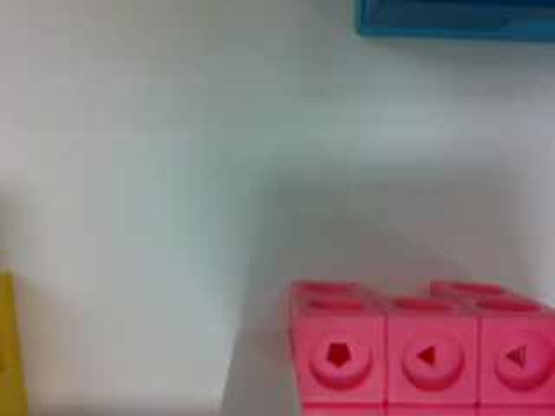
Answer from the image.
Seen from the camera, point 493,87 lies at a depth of 0.152 m.
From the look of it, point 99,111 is 0.150 m from the camera.
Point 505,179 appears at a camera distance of 0.153 m.
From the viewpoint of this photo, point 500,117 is 0.153 m away.
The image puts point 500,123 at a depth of 0.153 m.
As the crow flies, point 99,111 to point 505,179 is 0.117 m.
